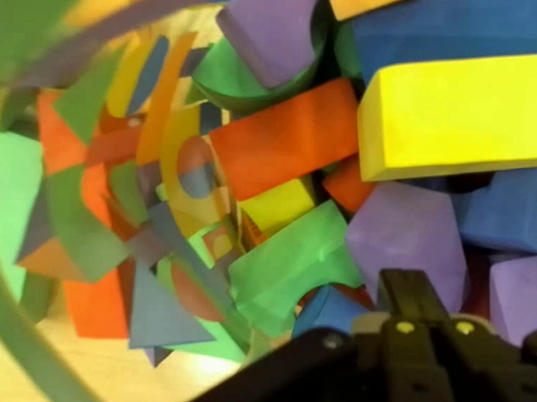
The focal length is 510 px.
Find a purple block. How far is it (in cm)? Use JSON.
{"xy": [401, 235], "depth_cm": 22.6}
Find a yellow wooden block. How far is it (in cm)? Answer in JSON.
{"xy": [491, 113], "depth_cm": 18.4}
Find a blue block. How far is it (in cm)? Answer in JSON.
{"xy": [510, 214], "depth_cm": 23.0}
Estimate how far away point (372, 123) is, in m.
0.199
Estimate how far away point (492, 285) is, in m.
0.243
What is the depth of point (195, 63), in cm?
22.9
